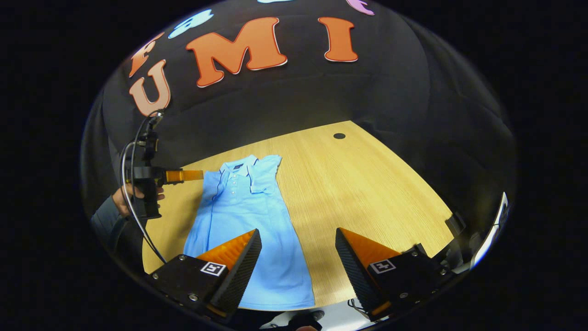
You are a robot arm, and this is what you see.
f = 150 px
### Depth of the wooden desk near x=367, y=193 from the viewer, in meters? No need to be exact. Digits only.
0.35

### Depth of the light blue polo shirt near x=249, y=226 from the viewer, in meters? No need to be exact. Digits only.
0.33

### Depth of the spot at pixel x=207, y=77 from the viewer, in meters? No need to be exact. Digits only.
0.37

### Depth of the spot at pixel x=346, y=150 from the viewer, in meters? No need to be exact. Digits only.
0.51

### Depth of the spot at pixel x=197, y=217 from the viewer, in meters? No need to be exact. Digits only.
0.36

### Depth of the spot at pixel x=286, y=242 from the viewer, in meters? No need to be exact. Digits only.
0.29

